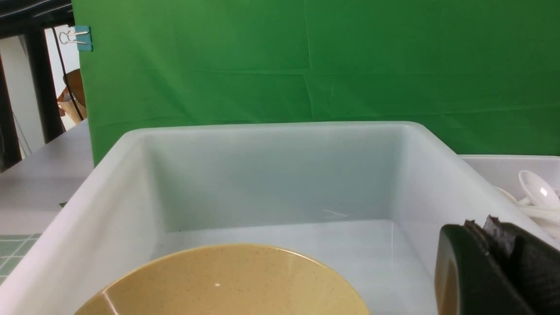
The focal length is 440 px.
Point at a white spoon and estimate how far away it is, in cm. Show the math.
Position in the image: (539, 191)
Opposite edges: (529, 199), (549, 185)
Span in pixels = √((549 - 529)² + (199 - 185)²) = 24 px
Real span ≈ 3.3 cm
Distance from the camera = focal length · real span / span in pixels = 440 · 3.3 / 24 = 60.5 cm
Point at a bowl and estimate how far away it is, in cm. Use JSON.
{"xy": [225, 279], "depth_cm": 39.3}
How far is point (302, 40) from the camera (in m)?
0.588
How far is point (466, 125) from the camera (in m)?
0.645
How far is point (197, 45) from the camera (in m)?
0.584
